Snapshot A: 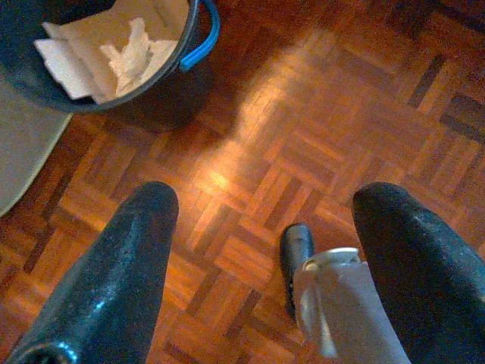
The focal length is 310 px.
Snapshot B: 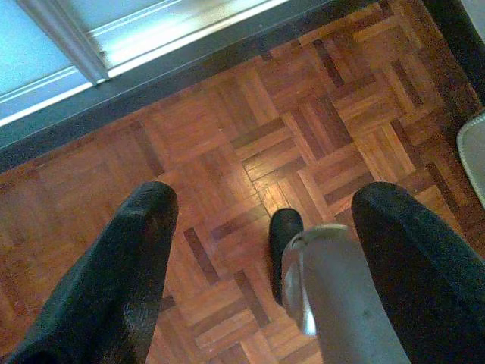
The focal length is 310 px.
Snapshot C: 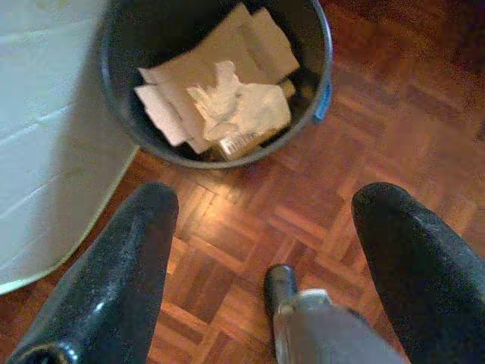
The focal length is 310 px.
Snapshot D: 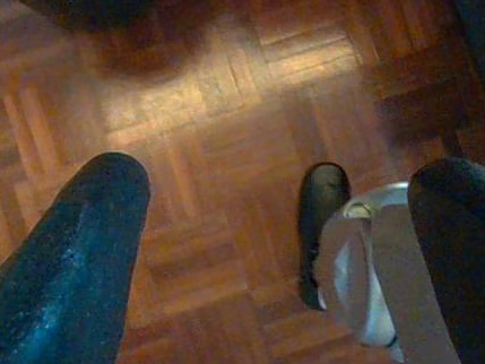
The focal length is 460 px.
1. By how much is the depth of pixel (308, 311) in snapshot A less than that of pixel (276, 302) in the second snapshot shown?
33.3 cm
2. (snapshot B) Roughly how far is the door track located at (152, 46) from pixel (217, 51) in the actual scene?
12.0 cm
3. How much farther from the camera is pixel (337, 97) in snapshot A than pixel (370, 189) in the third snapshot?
54.7 cm
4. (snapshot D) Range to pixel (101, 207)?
7.6 cm
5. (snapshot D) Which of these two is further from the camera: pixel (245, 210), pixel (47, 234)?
pixel (245, 210)
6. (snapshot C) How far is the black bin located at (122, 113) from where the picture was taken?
42.3 cm
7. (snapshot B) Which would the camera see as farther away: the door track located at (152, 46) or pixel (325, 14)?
pixel (325, 14)
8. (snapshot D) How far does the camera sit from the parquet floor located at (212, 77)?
62.7 cm
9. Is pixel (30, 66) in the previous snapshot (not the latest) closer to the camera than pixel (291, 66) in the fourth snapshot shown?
yes
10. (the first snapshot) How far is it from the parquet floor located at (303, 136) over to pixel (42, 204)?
60.9 cm
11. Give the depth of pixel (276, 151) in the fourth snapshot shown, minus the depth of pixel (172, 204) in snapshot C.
53.0 cm
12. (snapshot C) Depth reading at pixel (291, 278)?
61.4 cm
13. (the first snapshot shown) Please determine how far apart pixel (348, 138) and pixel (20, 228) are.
75.9 cm
